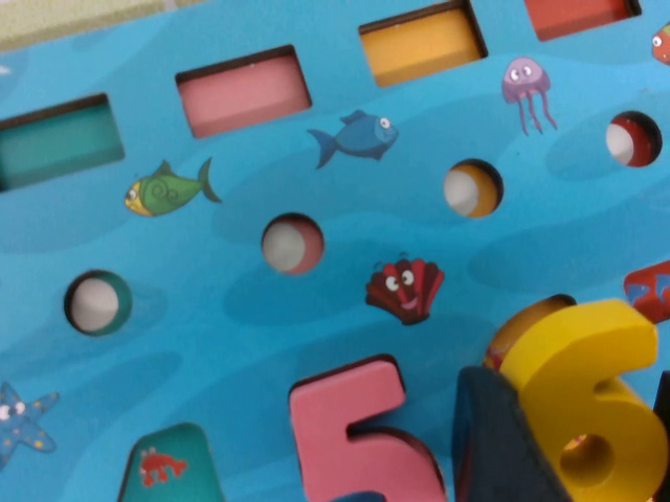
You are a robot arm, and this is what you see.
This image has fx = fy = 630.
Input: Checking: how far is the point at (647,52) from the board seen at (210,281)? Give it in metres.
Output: About 0.110 m, straight-line.
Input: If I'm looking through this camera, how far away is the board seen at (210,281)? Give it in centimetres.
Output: Looks like 12.8 cm.
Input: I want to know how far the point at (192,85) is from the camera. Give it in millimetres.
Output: Close to 137 mm.
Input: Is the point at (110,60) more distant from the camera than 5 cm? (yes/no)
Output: Yes.
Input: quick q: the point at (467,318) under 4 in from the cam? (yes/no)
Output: No.
